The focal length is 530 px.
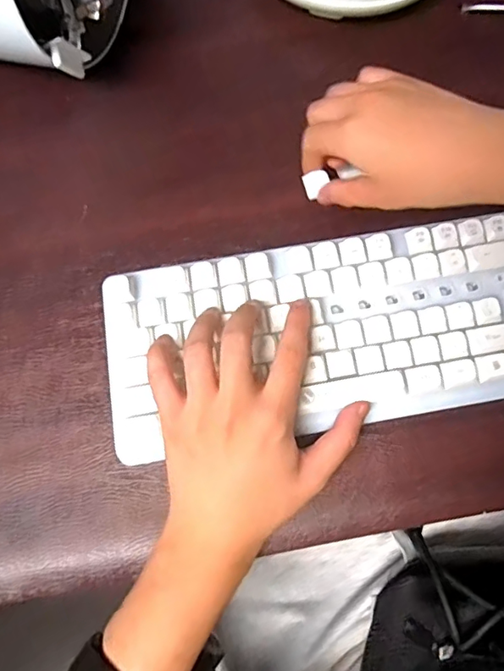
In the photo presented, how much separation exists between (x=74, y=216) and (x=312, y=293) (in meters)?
0.190

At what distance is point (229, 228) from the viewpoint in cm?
40.4

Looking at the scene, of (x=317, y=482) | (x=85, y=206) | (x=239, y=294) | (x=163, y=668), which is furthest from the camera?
(x=85, y=206)

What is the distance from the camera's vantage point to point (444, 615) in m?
0.384

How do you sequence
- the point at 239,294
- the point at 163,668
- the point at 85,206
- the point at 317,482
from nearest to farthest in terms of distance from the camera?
the point at 163,668 → the point at 317,482 → the point at 239,294 → the point at 85,206

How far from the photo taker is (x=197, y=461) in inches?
12.15

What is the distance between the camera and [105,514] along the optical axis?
35.0cm

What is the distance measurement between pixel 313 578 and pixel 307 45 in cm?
48.4

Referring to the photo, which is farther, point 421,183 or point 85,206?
point 85,206

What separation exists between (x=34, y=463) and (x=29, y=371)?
6.2cm

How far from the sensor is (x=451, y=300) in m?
0.345

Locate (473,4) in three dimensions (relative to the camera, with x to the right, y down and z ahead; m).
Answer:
(0.191, -0.285, 0.433)

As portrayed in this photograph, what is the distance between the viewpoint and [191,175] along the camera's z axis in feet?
1.358

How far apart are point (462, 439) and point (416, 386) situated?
56 millimetres

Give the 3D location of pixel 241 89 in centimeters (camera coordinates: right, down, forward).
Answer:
(-0.7, -19.5, 41.6)

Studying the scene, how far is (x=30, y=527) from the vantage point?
13.79 inches

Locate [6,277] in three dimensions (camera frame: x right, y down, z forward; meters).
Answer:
(-0.175, -0.042, 0.399)

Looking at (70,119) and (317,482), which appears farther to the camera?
(70,119)

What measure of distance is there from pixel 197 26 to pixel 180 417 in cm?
33.4

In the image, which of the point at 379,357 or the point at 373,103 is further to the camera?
the point at 379,357

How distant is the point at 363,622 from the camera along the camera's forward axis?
0.475 m

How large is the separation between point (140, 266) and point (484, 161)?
24.3cm

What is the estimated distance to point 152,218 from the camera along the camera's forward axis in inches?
16.04
